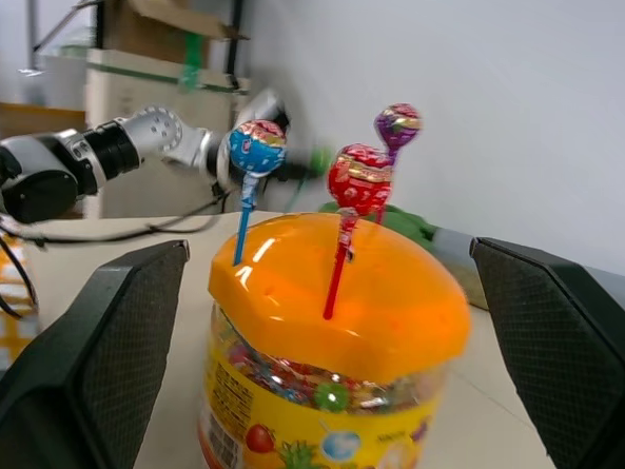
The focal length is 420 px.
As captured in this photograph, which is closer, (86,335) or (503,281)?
(86,335)

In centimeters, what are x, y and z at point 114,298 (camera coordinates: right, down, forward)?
(-3.3, 1.1, 6.8)

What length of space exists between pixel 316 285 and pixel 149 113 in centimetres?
30.5

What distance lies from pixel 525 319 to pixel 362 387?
0.125 m

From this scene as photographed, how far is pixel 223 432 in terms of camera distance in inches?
8.57

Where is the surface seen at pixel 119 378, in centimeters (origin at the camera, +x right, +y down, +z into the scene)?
(-3.1, 2.3, 6.6)

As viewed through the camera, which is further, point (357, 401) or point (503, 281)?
point (357, 401)

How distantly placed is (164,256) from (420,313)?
13.8cm

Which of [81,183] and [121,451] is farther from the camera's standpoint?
[81,183]

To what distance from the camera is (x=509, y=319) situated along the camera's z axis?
8.6 centimetres

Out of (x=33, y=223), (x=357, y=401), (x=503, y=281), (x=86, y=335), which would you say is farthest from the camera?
(x=33, y=223)

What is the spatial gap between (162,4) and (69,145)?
85.0cm

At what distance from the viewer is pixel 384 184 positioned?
0.530ft

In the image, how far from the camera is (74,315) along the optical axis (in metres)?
0.064

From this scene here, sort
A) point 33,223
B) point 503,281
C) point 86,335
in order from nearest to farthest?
point 86,335
point 503,281
point 33,223

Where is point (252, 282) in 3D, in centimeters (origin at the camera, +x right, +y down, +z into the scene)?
(-2.9, 2.3, 19.6)

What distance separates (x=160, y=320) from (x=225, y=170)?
0.362 metres

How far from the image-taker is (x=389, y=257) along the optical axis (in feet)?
0.719

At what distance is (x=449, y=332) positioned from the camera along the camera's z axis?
0.661 feet

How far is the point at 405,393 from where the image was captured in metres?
0.199

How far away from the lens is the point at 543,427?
0.074 m

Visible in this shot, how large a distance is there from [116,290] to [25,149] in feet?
1.154

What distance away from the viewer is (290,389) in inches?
7.61
